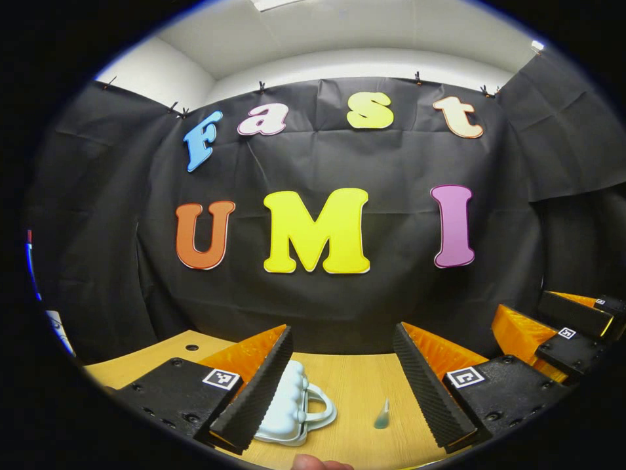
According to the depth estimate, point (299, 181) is 66.8 cm from the camera.
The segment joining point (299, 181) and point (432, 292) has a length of 58.4 cm.
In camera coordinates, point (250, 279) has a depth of 66.4 cm.
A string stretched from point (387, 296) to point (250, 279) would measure 44.3 cm.
